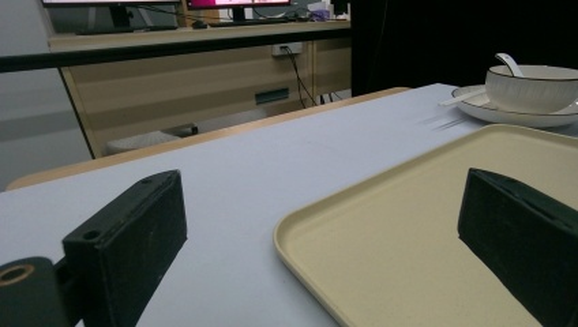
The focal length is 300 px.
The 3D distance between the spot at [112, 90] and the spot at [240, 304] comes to 48.7 in.
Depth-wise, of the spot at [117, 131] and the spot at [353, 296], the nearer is the spot at [353, 296].
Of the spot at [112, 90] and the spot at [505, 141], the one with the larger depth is the spot at [112, 90].
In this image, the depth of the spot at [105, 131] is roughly 47.0 in.
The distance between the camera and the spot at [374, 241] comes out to 8.6 in.
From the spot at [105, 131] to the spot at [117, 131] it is 1.7 in.
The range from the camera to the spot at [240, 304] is 7.0 in.
